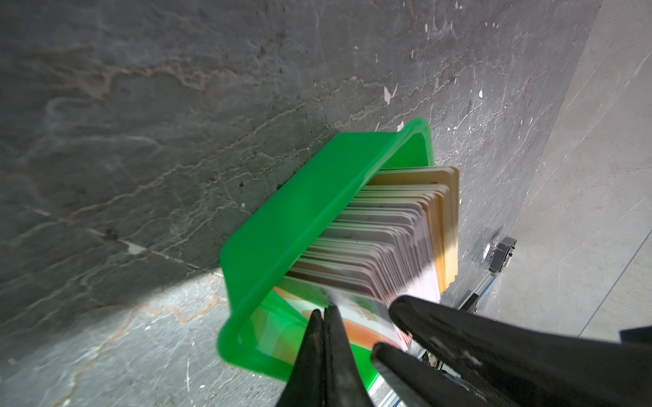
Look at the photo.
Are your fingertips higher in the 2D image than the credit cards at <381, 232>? No.
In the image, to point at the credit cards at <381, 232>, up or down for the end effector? In image space, the end effector points at the credit cards at <381, 232> after moving up.
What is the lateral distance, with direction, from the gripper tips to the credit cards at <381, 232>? The left/right gap between the gripper fingers and the credit cards at <381, 232> measures 20 millimeters to the right.
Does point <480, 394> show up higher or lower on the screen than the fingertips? Point <480, 394> is lower in the photo.
